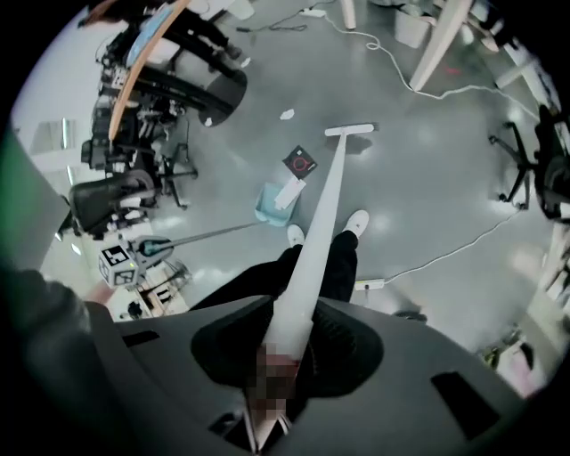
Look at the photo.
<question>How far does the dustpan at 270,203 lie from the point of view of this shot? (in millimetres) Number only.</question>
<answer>910</answer>
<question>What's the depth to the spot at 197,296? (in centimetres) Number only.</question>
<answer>174.6</answer>
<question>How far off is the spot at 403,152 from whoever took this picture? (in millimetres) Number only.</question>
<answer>546</answer>
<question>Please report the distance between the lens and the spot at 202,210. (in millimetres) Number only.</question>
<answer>1190</answer>
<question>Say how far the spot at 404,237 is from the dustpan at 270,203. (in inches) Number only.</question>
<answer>34.9</answer>
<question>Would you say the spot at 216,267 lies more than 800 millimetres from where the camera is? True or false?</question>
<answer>true</answer>
